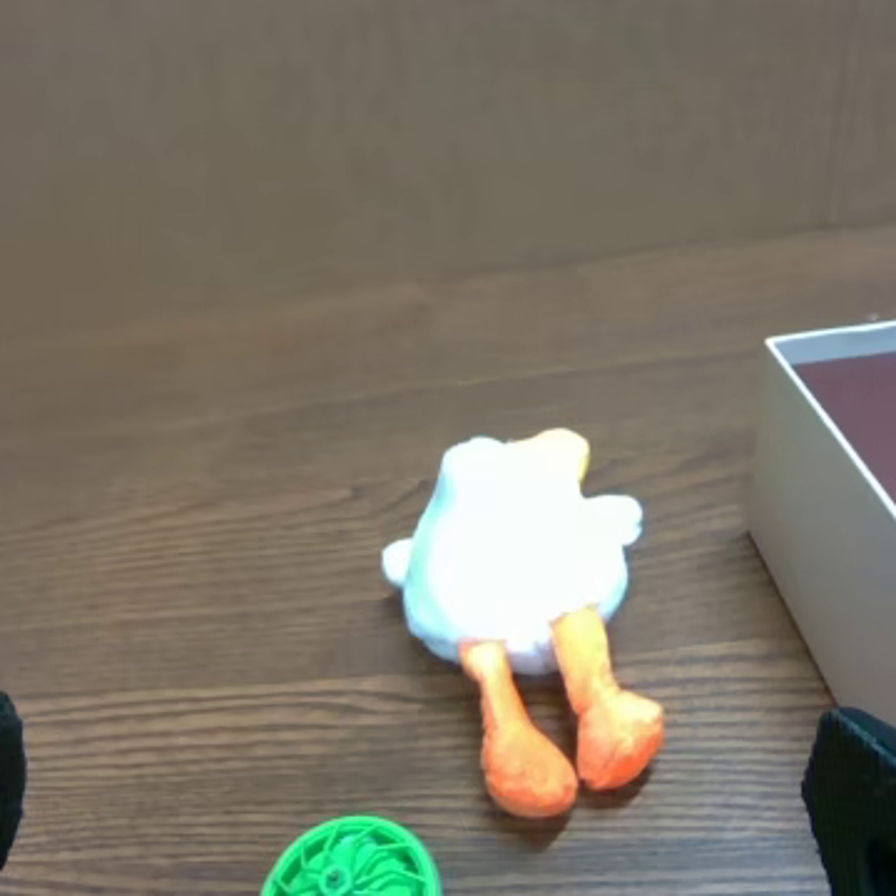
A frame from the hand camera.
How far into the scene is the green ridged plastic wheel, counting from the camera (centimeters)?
22.5
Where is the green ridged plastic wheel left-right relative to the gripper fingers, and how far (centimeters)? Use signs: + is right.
-1.7
